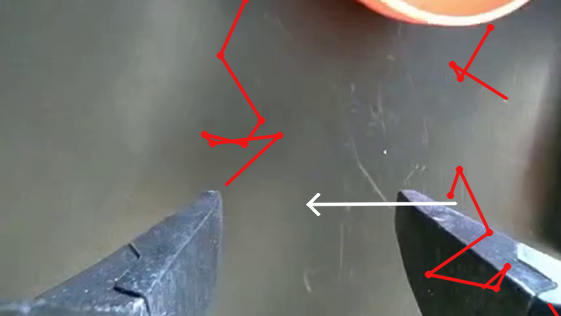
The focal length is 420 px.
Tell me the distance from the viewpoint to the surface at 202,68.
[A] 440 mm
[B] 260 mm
B
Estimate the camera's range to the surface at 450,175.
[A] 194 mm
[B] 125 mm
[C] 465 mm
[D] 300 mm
D
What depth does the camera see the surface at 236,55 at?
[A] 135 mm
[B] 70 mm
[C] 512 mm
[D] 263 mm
D
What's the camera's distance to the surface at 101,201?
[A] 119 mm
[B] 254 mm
B
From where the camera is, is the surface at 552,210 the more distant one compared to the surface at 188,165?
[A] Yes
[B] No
A
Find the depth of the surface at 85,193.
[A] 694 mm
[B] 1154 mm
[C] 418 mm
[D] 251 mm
D
